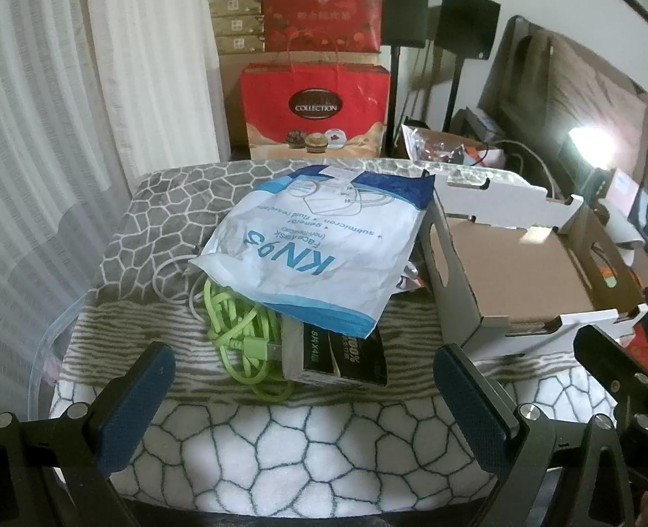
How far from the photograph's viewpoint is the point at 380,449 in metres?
0.180

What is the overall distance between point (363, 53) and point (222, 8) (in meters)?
0.354

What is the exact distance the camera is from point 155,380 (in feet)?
0.277

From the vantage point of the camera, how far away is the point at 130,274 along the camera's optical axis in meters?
0.274

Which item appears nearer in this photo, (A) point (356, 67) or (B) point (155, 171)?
(B) point (155, 171)

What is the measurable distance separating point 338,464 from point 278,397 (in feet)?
0.212

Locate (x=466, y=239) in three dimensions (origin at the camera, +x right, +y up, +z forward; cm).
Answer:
(15.8, 2.5, 31.5)

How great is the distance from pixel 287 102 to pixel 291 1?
256 mm

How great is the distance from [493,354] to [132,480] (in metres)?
0.290

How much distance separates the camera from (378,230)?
233 mm

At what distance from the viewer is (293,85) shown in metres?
0.573

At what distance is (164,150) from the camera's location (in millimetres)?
454

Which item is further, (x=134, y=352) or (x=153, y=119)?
(x=153, y=119)

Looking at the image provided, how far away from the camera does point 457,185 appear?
30.1cm

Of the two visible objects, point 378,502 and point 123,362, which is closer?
point 378,502

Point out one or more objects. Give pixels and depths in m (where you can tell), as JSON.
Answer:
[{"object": "dark box", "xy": [341, 360], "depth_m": 0.178}, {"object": "green cable", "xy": [246, 335]}, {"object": "mask bag", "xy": [314, 255], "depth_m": 0.215}]

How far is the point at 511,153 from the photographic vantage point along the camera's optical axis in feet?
2.428

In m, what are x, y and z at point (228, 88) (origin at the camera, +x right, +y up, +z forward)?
(-0.230, 0.433, 0.651)
